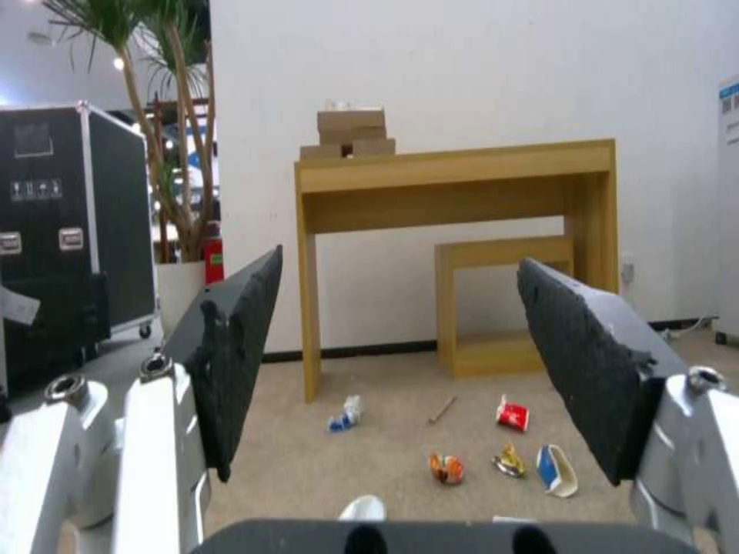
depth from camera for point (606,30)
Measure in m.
2.127 m.
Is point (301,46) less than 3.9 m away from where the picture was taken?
Yes.
